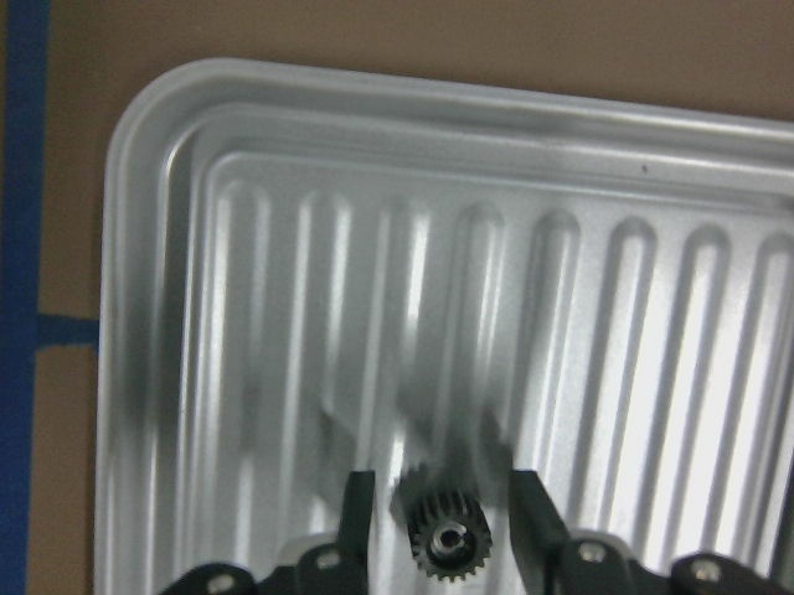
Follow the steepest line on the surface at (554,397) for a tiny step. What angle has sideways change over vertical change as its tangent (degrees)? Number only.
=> 90
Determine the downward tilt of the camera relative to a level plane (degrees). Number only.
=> 82
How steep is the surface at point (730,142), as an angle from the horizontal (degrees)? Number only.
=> 30
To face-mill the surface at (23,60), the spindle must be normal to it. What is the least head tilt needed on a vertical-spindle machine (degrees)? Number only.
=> 1
